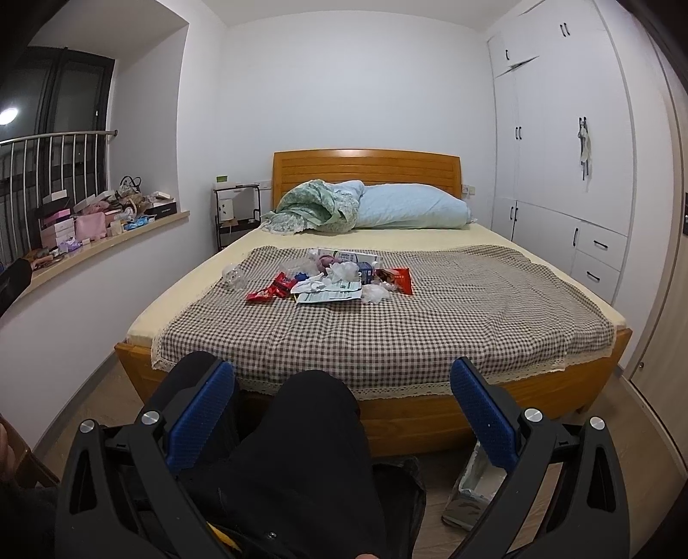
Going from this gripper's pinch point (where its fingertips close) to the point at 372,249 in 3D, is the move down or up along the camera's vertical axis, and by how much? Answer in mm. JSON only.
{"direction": "up", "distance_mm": 205}

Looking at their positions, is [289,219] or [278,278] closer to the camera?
[278,278]

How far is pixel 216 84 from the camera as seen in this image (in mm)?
1754

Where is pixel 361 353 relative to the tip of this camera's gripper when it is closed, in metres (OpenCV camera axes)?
(0.039, 0.102, 0.397)

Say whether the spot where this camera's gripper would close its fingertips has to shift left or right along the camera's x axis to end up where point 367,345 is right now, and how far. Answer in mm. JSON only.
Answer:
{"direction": "right", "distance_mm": 51}

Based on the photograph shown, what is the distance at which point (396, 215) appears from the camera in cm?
165.6

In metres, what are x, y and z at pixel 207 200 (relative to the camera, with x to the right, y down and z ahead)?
(-1.181, -0.745, 2.031)

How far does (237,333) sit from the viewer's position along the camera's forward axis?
572 millimetres

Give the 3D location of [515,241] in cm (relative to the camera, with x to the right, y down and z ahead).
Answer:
(154.6, -38.6, 196.7)

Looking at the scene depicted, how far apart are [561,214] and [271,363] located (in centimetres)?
196.9

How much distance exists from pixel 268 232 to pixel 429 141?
1.710 m

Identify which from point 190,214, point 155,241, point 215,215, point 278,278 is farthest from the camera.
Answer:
point 215,215

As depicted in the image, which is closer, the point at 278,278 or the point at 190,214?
the point at 278,278

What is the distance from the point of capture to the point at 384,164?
2.153m

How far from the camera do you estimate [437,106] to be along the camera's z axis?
197.1 cm

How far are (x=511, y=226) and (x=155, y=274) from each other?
2860 mm

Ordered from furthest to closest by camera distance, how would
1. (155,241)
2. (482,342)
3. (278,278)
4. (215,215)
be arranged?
(215,215), (155,241), (278,278), (482,342)

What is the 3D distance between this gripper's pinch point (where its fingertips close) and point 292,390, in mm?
320

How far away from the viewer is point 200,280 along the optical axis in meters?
0.877

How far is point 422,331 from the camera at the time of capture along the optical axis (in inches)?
22.96

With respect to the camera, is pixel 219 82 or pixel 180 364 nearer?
pixel 180 364

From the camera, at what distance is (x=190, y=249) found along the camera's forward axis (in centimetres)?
182.8

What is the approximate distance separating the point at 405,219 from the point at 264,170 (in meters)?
1.406

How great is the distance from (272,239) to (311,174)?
1.021m

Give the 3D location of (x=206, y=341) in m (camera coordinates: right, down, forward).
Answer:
(-0.309, 0.128, 0.541)

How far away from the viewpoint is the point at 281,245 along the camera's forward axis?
4.273 feet

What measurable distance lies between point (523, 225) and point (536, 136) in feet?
2.565
